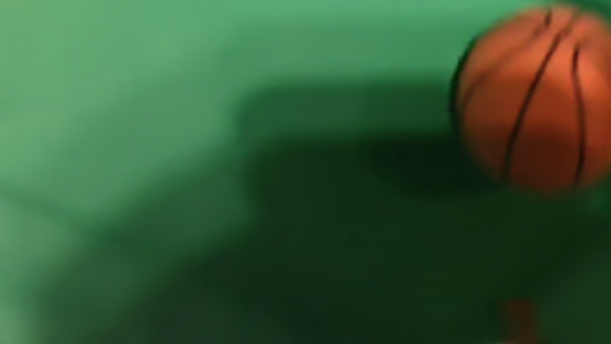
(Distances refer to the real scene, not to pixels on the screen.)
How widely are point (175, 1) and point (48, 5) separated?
40 mm

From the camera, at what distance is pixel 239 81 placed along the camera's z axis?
0.370m

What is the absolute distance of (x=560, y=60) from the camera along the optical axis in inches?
12.63

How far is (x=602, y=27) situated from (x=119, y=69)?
0.530ft

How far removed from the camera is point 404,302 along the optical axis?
0.386m

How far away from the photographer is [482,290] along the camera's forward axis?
15.20 inches

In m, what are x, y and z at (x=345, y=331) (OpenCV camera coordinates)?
(0.015, 0.056, 0.387)

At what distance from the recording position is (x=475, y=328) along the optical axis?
38.8 cm

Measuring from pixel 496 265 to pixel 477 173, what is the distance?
35mm

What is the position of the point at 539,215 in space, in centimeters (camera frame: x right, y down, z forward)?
(8.4, 1.6, 38.2)

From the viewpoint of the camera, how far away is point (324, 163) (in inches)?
14.80

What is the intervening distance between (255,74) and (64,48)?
0.062 meters

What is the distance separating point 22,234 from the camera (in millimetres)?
377

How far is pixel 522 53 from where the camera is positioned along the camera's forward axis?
12.82 inches

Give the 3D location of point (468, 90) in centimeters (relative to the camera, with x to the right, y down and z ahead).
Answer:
(5.2, -2.6, 33.9)

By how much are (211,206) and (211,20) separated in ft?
0.210

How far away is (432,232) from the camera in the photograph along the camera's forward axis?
0.382m

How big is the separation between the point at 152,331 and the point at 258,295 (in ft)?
0.123
